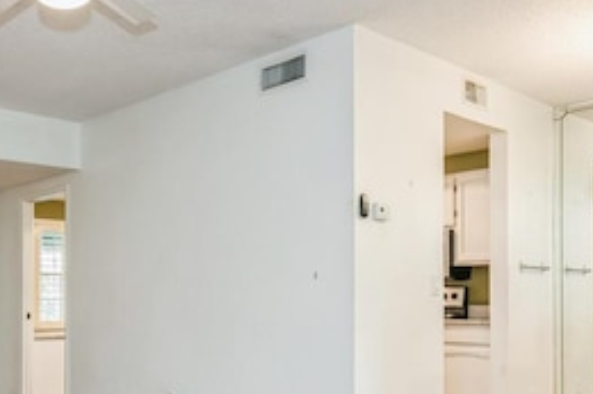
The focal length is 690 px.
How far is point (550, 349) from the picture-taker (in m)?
6.10

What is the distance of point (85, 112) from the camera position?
582cm

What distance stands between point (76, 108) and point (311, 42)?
2.21m

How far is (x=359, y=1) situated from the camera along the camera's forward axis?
399cm

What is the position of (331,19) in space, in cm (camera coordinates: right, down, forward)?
(15, -98, 421)

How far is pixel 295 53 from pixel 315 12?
1.72 feet

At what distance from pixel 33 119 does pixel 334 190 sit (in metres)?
2.96

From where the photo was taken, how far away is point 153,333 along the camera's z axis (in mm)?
5238

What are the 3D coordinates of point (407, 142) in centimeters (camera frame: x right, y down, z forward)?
(65, -32, 470)

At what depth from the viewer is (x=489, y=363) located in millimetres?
5777

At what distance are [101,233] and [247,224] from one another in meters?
1.74

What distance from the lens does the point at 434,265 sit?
4885mm

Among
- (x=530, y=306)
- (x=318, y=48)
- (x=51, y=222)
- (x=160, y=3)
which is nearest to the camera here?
(x=160, y=3)

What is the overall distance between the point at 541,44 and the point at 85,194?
3.63 m

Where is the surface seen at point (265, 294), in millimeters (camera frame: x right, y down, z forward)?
(-216, 651, 4551)

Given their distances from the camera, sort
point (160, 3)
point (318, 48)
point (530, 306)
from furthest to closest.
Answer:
point (530, 306) → point (318, 48) → point (160, 3)

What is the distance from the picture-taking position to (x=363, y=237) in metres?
4.24

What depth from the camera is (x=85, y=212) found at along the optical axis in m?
5.98

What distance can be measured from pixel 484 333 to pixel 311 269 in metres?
2.28

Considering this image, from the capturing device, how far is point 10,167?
582 centimetres

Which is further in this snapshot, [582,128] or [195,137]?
[582,128]

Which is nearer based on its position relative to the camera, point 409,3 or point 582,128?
point 409,3

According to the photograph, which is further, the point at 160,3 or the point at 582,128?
the point at 582,128
